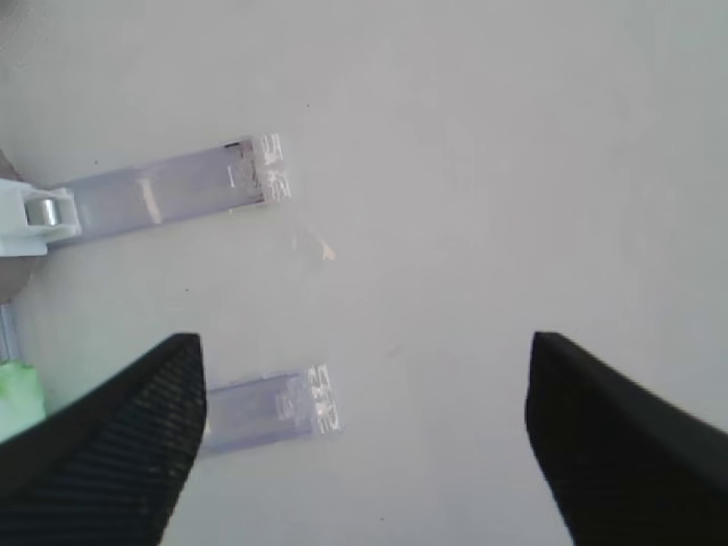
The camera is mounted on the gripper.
1. Tell me the distance between the camera and the point at (708, 36).
29.0 cm
2. The point at (61, 81) — depth?
30.3 cm
3. Guess how far the point at (163, 93) is from the lens.
30.1 cm
4. Estimate the distance from the camera to the point at (220, 108).
30.0 cm
5. Give the depth of the point at (520, 193) relative to the camera.
29.3 cm
6. Please tell me the depth of the point at (506, 519) as seen from the camera.
29.2 cm
7. depth of the point at (416, 61)
29.6 cm
